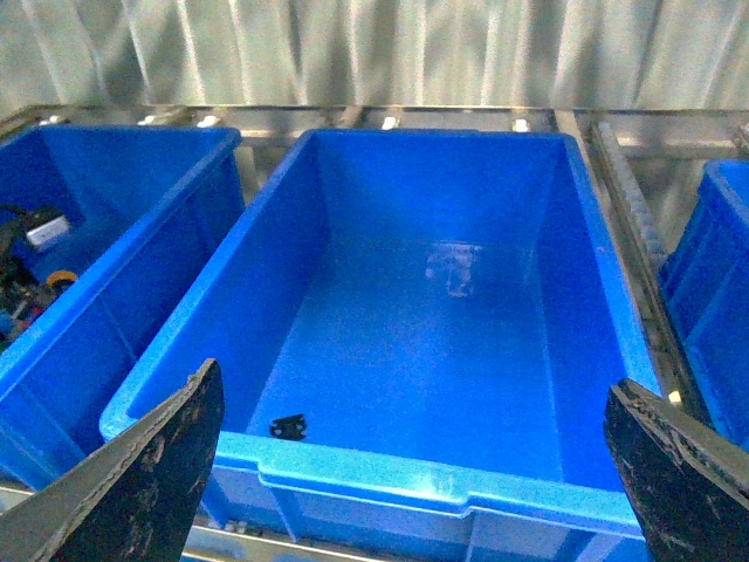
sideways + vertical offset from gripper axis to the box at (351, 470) Left: 21 mm / down: 152 mm.
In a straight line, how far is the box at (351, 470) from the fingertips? 183 mm.
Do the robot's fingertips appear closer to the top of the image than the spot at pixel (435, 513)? Yes.
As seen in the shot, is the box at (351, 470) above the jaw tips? No.
